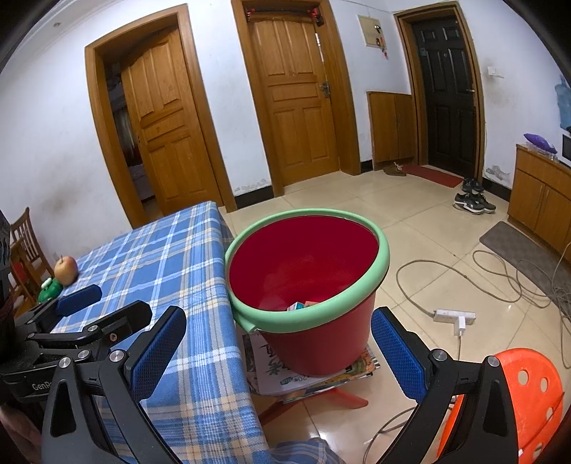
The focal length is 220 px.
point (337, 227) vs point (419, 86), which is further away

That's point (419, 86).

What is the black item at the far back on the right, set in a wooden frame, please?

A black door

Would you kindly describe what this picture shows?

A black gripper reaches into a tiled room with wooden doors, a table with a blue and white checked cloth, a large red tub with a green rim, and an orange plastic chair.

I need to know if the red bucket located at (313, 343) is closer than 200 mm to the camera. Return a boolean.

False

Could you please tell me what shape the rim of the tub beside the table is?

The rim of the tub is round.

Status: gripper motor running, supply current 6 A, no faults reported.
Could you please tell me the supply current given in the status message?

The supply current is 6 A.

